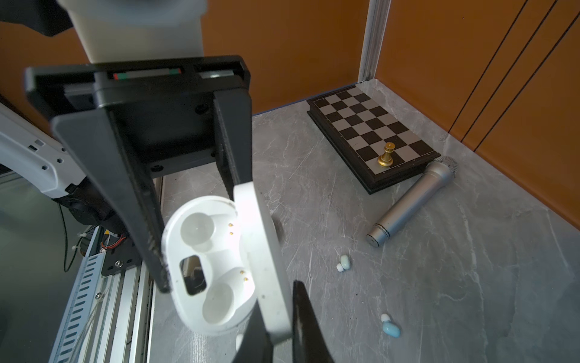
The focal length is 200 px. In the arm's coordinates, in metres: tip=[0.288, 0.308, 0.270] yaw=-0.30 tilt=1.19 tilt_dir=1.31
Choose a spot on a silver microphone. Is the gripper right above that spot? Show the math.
Silver microphone: at (439, 171)
Going straight down, the gripper lands at: (281, 291)
Gap right in the picture ≈ 0.280 m
Gap up in the picture ≈ 0.230 m
Picture right, in the arm's axes = (cos(yaw), sin(yaw)) = (cos(-0.30), sin(-0.30)) = (0.955, -0.296)
Picture up, in the arm's axes = (-sin(yaw), cos(yaw)) = (0.296, 0.955)
Move = gap right × picture right + gap up × picture up = 0.280 × (0.955, -0.296) + 0.230 × (0.296, 0.955) = (0.335, 0.137) m
New position = tip + move = (0.288, 0.308) + (0.335, 0.137) = (0.623, 0.445) m
Length of the move = √(0.335² + 0.137²) = 0.362 m
Lined up (within 0.02 m)? 0.362 ≥ 0.02, so no
